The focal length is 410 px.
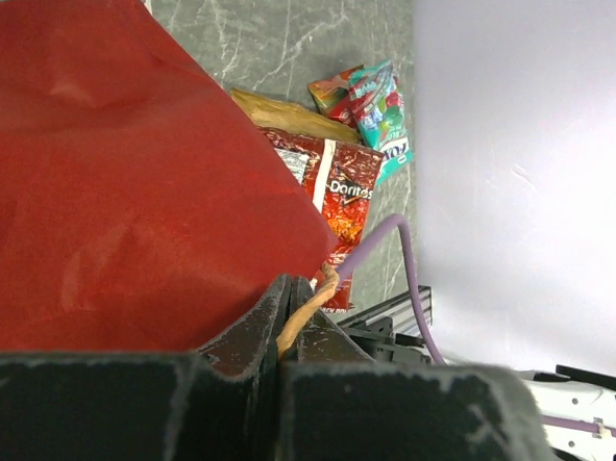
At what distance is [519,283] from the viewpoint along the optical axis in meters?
0.82

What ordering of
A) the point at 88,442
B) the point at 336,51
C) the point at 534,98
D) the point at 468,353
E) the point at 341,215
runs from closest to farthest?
the point at 88,442 < the point at 341,215 < the point at 336,51 < the point at 534,98 < the point at 468,353

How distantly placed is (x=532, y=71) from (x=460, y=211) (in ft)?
0.99

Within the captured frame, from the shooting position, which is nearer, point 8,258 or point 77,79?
point 8,258

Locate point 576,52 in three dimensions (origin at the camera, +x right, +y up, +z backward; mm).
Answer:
(477, 316, -714)

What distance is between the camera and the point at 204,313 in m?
0.19

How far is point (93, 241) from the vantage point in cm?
20.8

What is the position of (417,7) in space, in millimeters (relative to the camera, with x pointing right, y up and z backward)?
(242, 494, -897)

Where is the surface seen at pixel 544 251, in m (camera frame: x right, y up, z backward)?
(0.458, -0.040, -0.780)

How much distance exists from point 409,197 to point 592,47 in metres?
0.41

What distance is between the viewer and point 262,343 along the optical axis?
0.279 feet

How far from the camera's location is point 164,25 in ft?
1.42

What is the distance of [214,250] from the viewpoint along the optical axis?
0.21 m

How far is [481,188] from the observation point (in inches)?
33.41

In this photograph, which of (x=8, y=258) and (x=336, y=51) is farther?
(x=336, y=51)

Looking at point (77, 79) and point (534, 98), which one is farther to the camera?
point (534, 98)

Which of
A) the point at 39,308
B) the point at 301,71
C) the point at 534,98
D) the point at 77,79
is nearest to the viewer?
the point at 39,308

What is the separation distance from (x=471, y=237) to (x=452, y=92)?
0.31 metres

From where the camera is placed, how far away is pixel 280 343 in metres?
0.09

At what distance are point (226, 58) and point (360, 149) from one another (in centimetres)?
19.9

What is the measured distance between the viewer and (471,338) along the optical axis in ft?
2.95

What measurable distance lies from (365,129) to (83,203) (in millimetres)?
428

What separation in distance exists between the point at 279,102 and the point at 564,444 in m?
0.47
